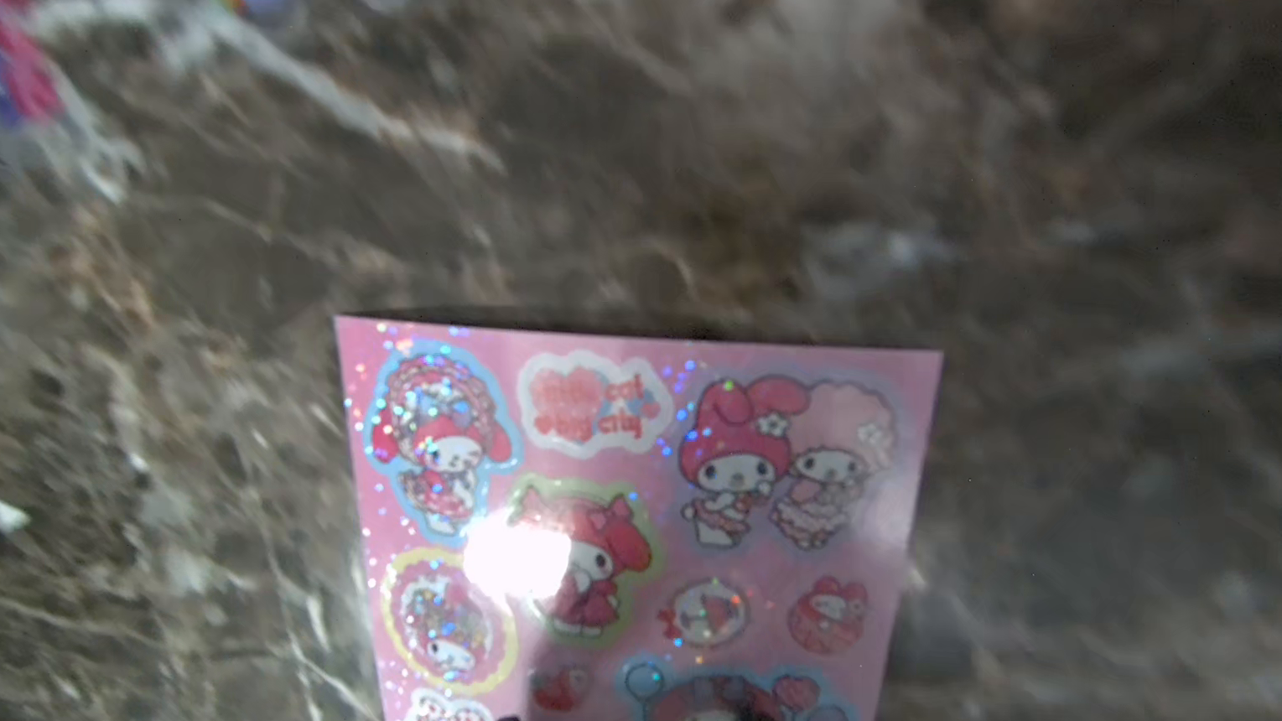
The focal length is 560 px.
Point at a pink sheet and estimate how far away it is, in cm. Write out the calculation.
Pixel: (637, 511)
Opposite edges: (371, 606), (888, 637)
Size in pixels = sqrt((888 - 371)^2 + (637 - 606)^2) = 518 px
True size ≈ 8.9 cm
Distance = focal length * true size / size in pixels = 560 * 8.9 / 518 = 9.6 cm
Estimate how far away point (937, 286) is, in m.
0.073
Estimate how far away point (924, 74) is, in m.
0.067
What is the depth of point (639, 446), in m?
0.086
